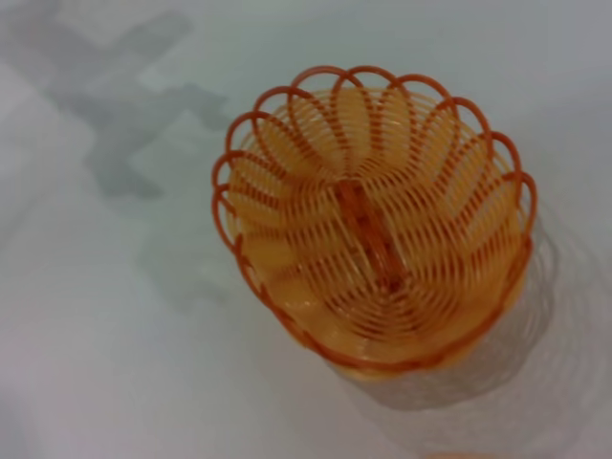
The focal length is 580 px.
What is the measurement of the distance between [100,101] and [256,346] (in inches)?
10.29

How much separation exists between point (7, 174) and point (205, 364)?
231 mm

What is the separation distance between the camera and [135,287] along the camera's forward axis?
323mm

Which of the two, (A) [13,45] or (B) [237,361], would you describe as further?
(A) [13,45]

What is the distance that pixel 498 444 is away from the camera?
0.232 metres

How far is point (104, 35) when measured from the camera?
506 mm

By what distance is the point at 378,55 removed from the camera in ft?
1.370

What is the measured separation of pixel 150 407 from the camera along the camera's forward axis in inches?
10.75

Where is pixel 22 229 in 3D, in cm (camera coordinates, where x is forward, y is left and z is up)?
(37.1, 18.4, 0.1)

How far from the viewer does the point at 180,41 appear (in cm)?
47.8

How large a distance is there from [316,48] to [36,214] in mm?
229

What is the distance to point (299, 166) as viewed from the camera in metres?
0.308

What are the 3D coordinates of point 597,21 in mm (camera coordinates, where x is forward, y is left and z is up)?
(390, -190, 140)

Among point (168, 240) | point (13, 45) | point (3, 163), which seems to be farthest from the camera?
point (13, 45)

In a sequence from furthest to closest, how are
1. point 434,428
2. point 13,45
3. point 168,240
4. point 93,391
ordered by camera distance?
point 13,45 > point 168,240 > point 93,391 > point 434,428

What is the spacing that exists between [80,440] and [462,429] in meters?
0.171

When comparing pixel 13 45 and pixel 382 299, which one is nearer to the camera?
pixel 382 299

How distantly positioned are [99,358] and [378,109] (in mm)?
194

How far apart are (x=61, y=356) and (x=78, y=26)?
342 millimetres

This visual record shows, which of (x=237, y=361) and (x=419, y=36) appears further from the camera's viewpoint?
(x=419, y=36)

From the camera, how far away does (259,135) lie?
0.980 feet

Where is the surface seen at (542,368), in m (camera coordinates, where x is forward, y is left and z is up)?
(0.248, -0.098, -0.059)

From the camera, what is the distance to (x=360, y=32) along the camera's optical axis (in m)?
0.440
